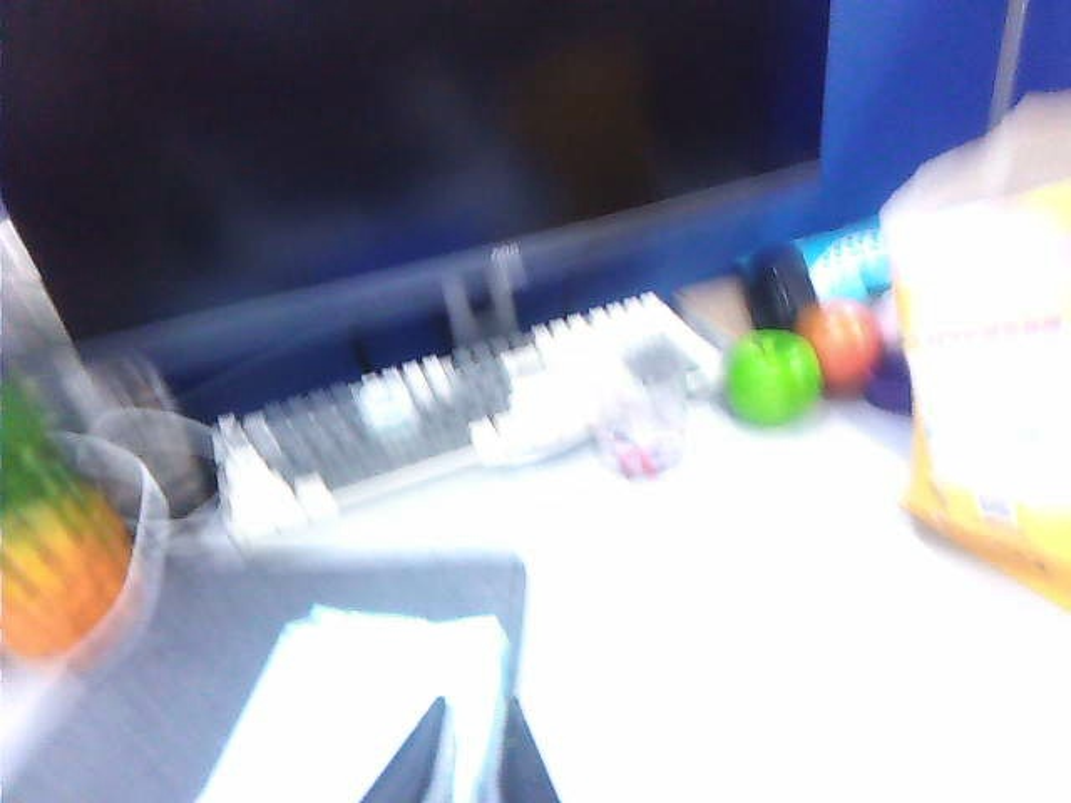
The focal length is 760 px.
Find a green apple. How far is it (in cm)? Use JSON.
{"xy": [775, 375], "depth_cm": 63.1}
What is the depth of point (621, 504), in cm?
59.6
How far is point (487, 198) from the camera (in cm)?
58.1
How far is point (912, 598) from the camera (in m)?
0.483
